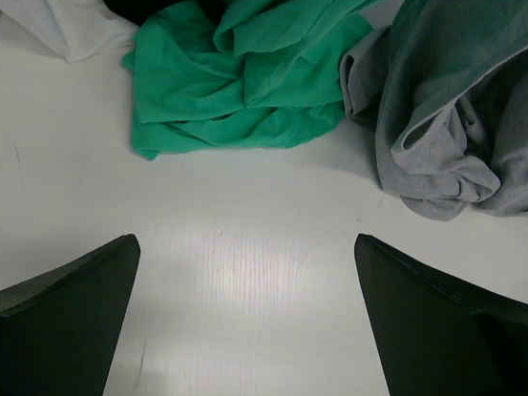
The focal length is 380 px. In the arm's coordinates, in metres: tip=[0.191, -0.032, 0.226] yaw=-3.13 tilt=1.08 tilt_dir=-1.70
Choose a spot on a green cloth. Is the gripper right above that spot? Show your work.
Green cloth: at (250, 80)
Spot straight below the gripper: (190, 256)
Gap right in the image ≈ 0.043 m
Gap up in the image ≈ 0.153 m
Image right, in the arm's axes = (cos(yaw), sin(yaw)) = (cos(-3.13), sin(-3.13)) = (-1.000, -0.012)
Image up, in the arm's axes = (-sin(yaw), cos(yaw)) = (0.012, -1.000)
Move = gap right · image right + gap up · image up = 0.043 · (-1.000, -0.012) + 0.153 · (0.012, -1.000) = (-0.041, -0.154) m
Goal = tip + move = (0.191, -0.032) + (-0.041, -0.154) = (0.150, -0.186) m
Distance to move = √((-0.041)² + (-0.154)²) = 0.159 m
Lined up (within 0.02 m)? 0.159 ≥ 0.02, so no
